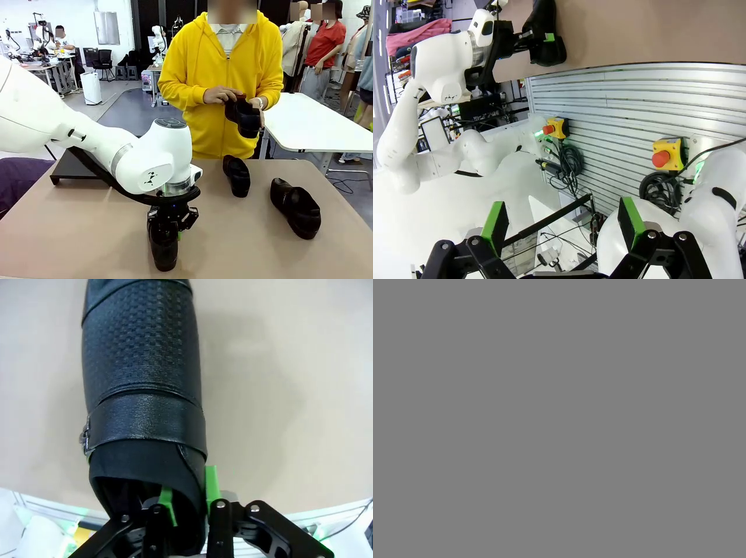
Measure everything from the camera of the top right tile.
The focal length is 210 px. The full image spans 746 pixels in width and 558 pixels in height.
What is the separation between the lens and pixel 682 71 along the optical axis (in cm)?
44.9

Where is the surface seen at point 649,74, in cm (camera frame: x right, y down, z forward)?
(24.9, -19.3, 52.9)

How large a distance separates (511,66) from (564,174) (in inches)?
20.94

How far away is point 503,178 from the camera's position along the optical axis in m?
1.503

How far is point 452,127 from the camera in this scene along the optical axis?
3.199 m

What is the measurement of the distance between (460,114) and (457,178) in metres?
1.816

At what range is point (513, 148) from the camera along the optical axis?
907 mm

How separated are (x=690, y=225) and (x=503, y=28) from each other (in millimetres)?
525

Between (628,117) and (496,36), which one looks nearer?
(496,36)

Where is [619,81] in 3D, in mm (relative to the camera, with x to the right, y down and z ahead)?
(186, -192, 618)

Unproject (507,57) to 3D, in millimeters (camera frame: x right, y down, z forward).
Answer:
(-122, -203, 458)

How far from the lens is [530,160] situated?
1.556 meters

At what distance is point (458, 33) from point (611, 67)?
1.496 ft

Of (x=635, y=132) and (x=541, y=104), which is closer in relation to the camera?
(x=635, y=132)

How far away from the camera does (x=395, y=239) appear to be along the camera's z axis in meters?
1.067

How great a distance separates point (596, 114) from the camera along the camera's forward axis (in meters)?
0.745

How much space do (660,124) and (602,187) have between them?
0.388m

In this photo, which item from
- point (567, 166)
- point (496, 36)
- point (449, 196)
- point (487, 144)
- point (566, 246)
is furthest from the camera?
point (449, 196)

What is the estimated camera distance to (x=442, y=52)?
0.341m

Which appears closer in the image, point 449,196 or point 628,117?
point 628,117

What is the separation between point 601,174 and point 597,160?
0.194 feet

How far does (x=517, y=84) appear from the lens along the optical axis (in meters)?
2.747

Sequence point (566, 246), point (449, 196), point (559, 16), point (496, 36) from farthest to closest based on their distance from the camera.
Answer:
point (449, 196)
point (566, 246)
point (559, 16)
point (496, 36)
